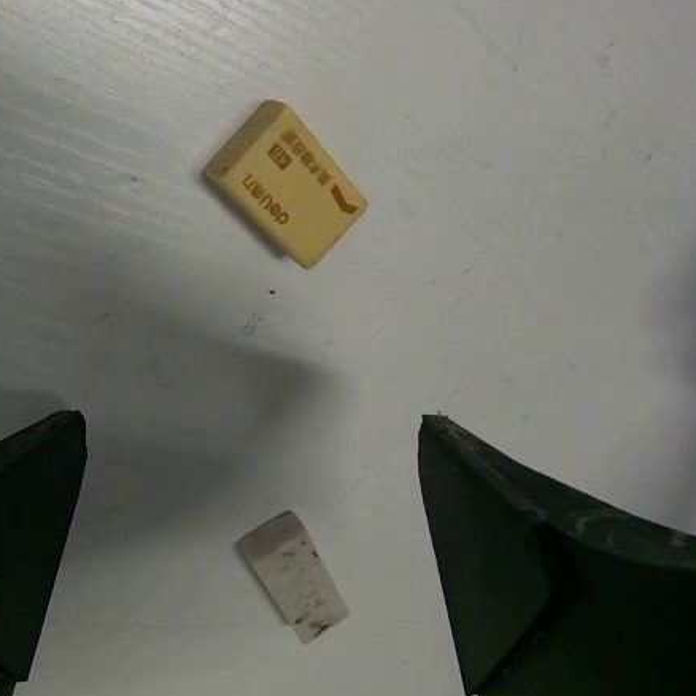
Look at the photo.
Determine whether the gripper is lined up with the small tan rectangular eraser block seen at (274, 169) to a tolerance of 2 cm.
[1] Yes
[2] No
2

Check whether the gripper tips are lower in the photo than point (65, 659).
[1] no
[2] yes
1

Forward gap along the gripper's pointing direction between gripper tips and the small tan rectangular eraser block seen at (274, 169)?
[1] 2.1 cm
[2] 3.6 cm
2

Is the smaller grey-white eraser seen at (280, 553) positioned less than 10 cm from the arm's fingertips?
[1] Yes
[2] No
1

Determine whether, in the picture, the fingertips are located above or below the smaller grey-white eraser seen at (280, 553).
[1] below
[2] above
2

